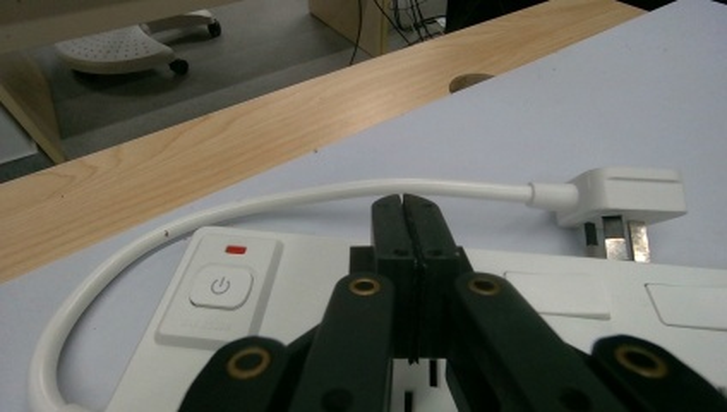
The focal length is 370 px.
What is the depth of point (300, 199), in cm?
15.7
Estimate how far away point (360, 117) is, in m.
0.254
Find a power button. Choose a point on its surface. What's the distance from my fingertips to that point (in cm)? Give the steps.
Where the fingertips would meet: at (395, 230), depth ≈ 11.4 cm
Power button: at (223, 282), depth ≈ 11.4 cm
Ahead = object depth - fingertip depth = 11.4 - 11.4 = 0.0 cm
Right of the fingertips ≈ -5.3 cm
Down from the fingertips ≈ 1.6 cm
Straight-line distance = √(ahead² + right² + down²) = √(0.0² + (-5.3)² + 1.6²) = 5.5 cm
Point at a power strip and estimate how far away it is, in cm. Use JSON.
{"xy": [251, 287], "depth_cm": 11.4}
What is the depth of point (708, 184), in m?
0.181
